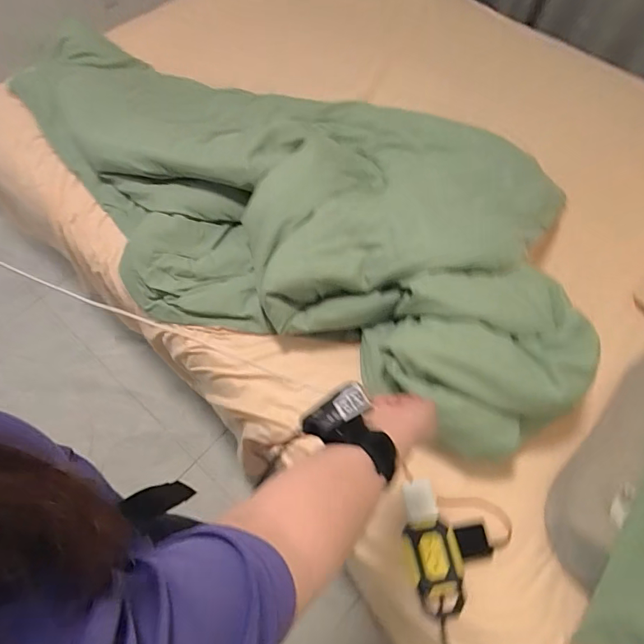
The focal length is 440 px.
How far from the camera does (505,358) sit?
2.367ft

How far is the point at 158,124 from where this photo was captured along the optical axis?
1055 millimetres

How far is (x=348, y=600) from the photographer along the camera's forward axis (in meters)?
1.119

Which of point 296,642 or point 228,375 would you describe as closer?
point 228,375

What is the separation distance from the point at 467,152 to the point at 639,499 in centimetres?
77.3

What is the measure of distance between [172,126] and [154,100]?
0.139 m

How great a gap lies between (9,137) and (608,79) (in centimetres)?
177.6

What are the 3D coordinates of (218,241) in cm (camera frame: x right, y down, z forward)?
(-24.5, -19.2, 104.0)

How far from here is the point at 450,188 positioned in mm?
959

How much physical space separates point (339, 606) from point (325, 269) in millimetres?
874

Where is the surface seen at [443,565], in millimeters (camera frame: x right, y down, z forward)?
(197, 395, 719)

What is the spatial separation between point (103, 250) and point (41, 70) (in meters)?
0.538

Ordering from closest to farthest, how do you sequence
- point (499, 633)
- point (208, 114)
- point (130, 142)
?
point (499, 633) < point (130, 142) < point (208, 114)

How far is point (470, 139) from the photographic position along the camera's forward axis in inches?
41.42

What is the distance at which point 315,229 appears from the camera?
2.815ft

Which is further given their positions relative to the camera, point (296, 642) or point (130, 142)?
point (296, 642)

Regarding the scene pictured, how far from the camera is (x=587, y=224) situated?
1.141 meters

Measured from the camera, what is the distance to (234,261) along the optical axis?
0.993 m

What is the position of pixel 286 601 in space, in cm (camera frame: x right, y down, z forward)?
(-2.2, 17.0, 26.8)

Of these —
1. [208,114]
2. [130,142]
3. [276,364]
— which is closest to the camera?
[276,364]

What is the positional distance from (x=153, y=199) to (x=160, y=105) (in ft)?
0.915

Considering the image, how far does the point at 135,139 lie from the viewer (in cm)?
100.8

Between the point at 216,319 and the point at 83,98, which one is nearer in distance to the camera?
the point at 216,319
